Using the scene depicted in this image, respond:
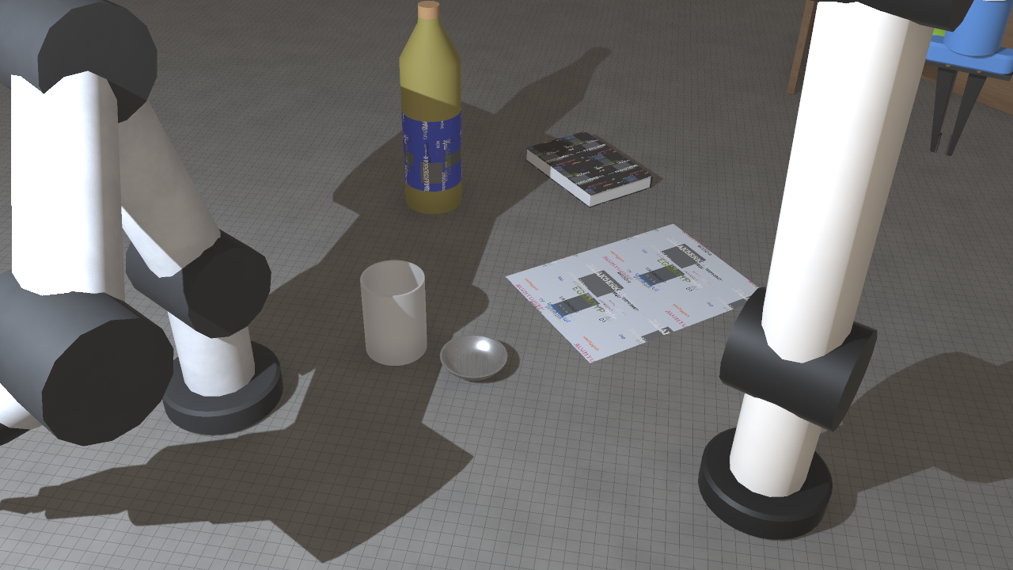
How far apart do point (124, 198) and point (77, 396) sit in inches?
9.94

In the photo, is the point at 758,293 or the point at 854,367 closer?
the point at 854,367

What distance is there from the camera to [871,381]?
1.113m

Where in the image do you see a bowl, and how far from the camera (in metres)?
[473,356], 1.127 metres

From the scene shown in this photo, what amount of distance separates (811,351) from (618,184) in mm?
691

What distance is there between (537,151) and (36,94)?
92.8 cm

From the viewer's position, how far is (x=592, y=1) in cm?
222.2

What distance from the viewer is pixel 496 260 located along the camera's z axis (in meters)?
1.307

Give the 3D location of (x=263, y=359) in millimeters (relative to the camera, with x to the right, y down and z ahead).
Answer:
(-283, 87, 1066)

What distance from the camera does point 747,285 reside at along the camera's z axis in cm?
127.0

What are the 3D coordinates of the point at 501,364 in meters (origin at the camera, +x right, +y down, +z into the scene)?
(-0.006, 0.096, 1.099)

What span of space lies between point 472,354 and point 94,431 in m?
0.534

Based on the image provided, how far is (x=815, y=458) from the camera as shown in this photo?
958 millimetres

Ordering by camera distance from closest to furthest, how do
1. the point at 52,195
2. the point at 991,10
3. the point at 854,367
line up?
1. the point at 52,195
2. the point at 854,367
3. the point at 991,10

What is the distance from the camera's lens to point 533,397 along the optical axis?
107.5 cm

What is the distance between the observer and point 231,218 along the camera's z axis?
1382 millimetres

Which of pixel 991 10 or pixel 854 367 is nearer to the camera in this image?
pixel 854 367

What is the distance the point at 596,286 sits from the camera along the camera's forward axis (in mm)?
1259
